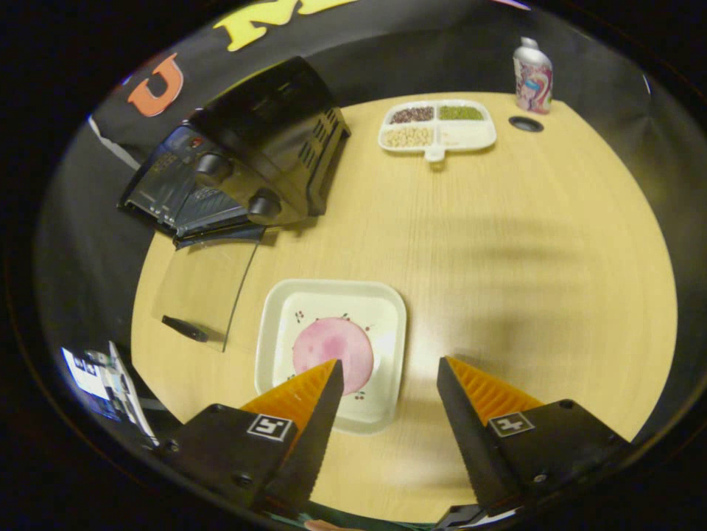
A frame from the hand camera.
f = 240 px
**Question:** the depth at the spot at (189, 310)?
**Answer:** approx. 13.1 in

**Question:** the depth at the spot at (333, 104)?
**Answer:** approx. 11.0 in

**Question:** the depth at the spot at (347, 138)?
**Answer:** approx. 13.3 in

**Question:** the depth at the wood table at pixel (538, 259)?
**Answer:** approx. 6.3 in

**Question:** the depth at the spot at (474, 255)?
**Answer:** approx. 7.4 in

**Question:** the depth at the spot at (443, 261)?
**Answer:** approx. 7.8 in

